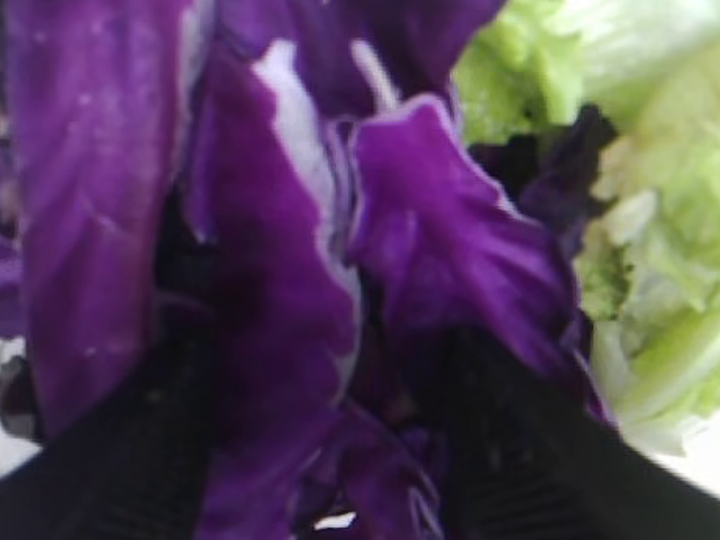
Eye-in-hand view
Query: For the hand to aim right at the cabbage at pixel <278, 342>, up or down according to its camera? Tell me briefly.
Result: Shift up.
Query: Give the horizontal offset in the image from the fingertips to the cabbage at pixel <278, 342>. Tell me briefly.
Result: 0.008m to the left, more or less.
